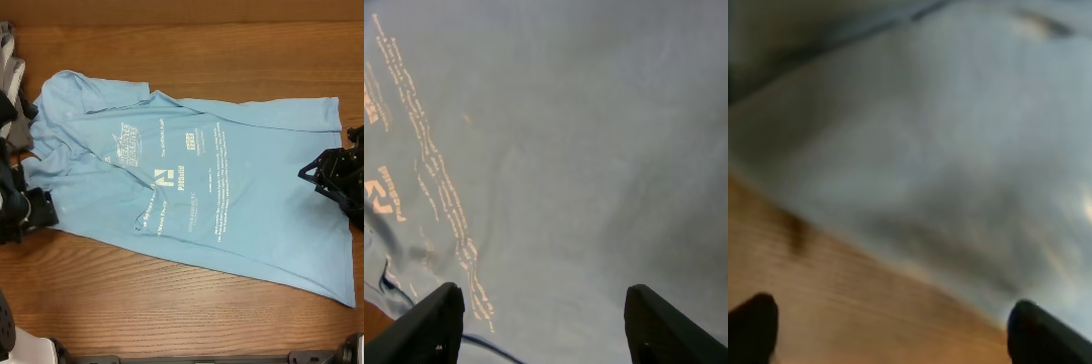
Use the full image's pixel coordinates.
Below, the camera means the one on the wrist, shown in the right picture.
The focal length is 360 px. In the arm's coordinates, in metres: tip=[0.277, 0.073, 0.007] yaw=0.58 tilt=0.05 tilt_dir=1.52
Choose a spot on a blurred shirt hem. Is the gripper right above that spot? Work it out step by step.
Blurred shirt hem: at (984, 162)
Spot straight below the gripper: (891, 273)
Error right in the picture ≈ 0.025 m
Error up in the picture ≈ 0.036 m
Picture right, in the arm's axes = (cos(yaw), sin(yaw)) = (cos(0.58), sin(0.58)) = (0.836, 0.548)
Picture up, in the arm's axes = (-sin(yaw), cos(yaw)) = (-0.548, 0.836)
Move = error right * picture right + error up * picture up = 0.025 * (0.836, 0.548) + 0.036 * (-0.548, 0.836) = (0.001, 0.044) m
Goal = tip + move = (0.277, 0.073) + (0.001, 0.044) = (0.278, 0.117) m
Length of the move = sqrt(0.001^2 + 0.044^2) = 0.044 m
Lined up (within 0.02 m)? 0.044 >= 0.02, so no
